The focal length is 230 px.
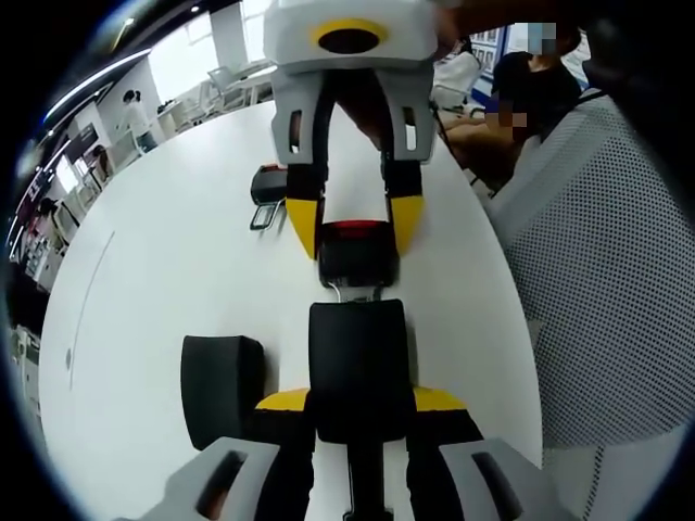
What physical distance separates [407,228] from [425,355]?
0.087 meters

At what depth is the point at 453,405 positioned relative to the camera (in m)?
0.079

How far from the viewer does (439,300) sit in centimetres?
15.4

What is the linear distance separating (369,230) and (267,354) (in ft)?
0.359

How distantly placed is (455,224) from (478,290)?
2.60 inches

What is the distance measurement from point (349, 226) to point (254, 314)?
0.303 feet

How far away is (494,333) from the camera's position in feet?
0.459

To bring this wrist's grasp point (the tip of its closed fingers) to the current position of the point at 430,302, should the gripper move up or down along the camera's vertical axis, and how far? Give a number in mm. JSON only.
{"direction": "up", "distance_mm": 40}

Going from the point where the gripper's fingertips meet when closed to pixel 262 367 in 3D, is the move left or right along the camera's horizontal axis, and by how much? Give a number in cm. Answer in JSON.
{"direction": "left", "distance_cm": 6.3}

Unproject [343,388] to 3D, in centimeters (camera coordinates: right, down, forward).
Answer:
(-0.6, 5.2, 9.8)

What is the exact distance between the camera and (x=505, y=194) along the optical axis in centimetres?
18.9

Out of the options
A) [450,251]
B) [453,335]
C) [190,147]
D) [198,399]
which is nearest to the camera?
[198,399]

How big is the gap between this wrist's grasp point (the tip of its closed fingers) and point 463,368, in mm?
66

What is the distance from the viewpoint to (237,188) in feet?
0.741

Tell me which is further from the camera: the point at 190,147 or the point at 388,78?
the point at 190,147

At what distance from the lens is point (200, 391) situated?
0.321 feet

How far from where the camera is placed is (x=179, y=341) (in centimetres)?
13.8

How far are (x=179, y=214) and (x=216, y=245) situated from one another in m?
0.103

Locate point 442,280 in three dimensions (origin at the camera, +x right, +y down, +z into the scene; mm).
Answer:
(63, 3, 162)

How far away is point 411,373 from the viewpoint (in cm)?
13.0

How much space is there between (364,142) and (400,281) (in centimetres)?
20.7

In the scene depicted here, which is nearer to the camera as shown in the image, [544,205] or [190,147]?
[544,205]

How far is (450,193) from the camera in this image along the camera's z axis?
21.1 centimetres

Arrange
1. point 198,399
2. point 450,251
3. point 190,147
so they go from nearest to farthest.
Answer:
point 198,399 → point 450,251 → point 190,147

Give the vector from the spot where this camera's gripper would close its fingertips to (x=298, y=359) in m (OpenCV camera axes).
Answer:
(-0.041, -0.006, 0.020)

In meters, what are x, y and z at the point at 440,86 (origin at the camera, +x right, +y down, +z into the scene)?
(0.742, -1.703, 1.444)

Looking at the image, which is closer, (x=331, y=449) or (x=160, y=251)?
(x=331, y=449)
